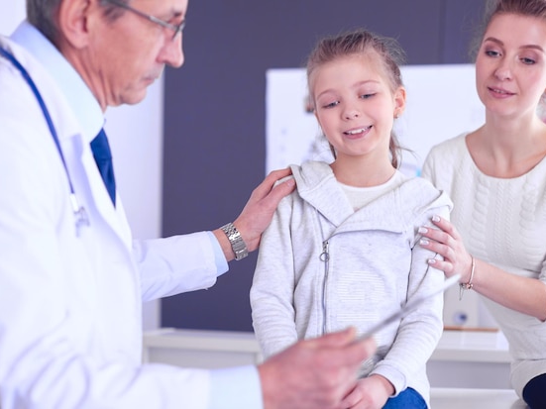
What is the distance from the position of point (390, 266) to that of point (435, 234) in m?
0.11

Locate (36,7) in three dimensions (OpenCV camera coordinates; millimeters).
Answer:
(-361, -300, 1211)

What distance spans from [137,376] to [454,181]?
1226 millimetres

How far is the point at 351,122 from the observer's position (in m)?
1.65

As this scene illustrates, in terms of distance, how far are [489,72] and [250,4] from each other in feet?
10.4

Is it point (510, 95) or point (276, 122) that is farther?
point (276, 122)

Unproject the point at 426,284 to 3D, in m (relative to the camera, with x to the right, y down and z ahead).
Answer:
(0.31, 0.16, 1.58)

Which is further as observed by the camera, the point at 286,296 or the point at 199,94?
the point at 199,94

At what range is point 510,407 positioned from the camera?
6.30 ft

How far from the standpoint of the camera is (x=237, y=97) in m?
4.92

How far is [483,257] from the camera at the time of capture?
199 centimetres

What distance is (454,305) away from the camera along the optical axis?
9.96 ft

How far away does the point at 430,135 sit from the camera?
4471 millimetres

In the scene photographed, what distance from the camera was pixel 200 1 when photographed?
16.3ft

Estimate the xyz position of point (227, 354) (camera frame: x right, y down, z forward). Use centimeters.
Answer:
(-19, 63, 336)

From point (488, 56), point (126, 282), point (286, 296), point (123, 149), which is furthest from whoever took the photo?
point (123, 149)

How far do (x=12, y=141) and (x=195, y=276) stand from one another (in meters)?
0.73

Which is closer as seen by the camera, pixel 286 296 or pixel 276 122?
pixel 286 296

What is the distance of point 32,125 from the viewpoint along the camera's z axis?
107cm

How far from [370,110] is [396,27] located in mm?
3123

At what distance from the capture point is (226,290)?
495cm

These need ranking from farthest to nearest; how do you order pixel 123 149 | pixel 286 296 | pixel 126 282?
pixel 123 149, pixel 286 296, pixel 126 282

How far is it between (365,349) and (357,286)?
1.99ft
